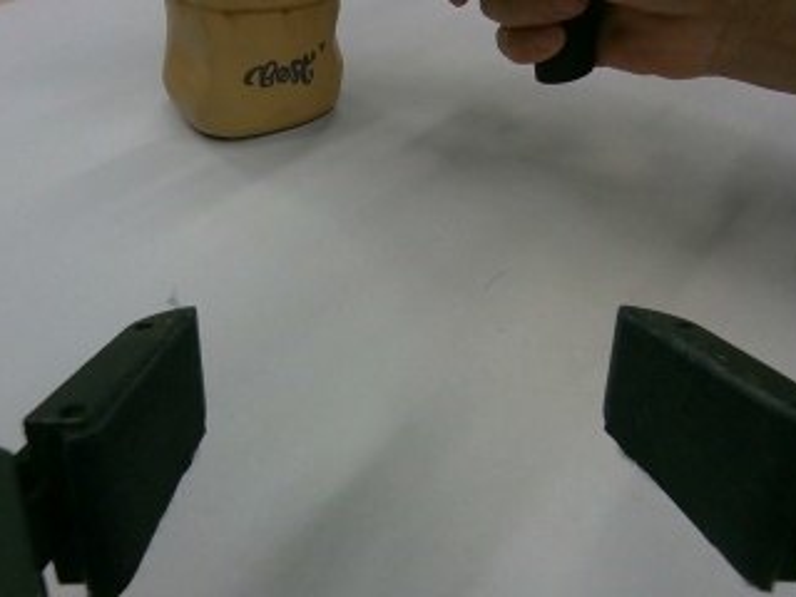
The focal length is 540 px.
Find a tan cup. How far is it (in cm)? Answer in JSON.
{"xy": [249, 65], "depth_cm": 22.4}
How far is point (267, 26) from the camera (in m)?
0.214
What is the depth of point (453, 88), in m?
0.301
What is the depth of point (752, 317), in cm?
20.4
